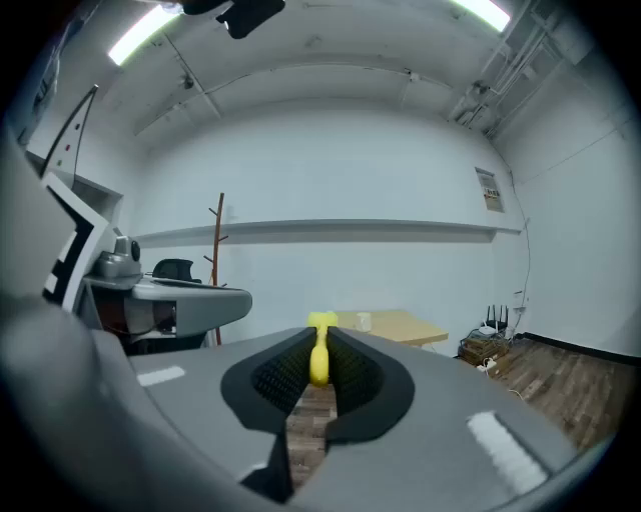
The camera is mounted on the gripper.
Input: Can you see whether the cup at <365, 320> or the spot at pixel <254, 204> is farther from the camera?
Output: the spot at pixel <254, 204>
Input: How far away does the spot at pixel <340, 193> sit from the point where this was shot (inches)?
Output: 45.8 inches
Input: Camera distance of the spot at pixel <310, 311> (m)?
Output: 1.231 metres
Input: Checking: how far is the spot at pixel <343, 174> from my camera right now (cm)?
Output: 117.8 centimetres
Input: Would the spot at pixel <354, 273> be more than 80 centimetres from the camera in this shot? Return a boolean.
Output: true
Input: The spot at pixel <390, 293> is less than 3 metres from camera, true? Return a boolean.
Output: true
